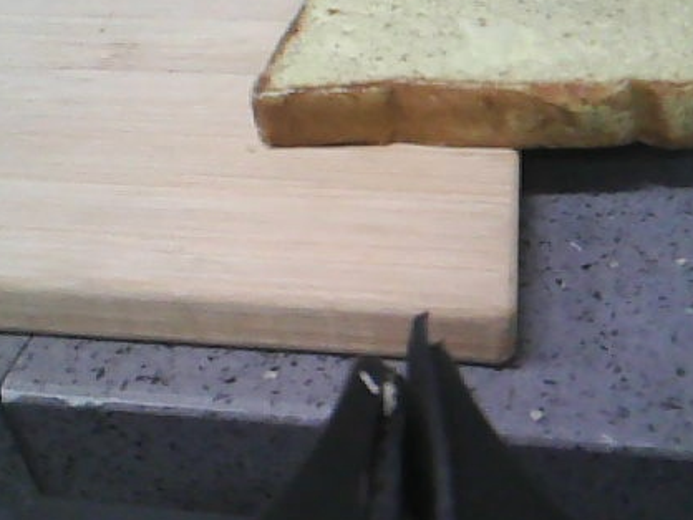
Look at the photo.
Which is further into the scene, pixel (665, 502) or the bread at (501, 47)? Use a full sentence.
Between pixel (665, 502) and the bread at (501, 47), the one lying at greater depth is the bread at (501, 47).
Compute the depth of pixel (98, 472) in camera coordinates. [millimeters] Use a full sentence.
Along the camera's viewing axis, pixel (98, 472) is 199 millimeters out.
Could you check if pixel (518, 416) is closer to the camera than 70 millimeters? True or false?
false
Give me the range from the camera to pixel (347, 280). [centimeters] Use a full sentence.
The estimated depth of pixel (347, 280) from the camera is 19.1 centimeters.
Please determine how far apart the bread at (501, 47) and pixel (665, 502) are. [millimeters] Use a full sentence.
In the real scene, the bread at (501, 47) and pixel (665, 502) are separated by 135 millimeters, point to point.
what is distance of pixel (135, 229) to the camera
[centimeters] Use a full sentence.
The estimated depth of pixel (135, 229) from the camera is 21.2 centimeters.
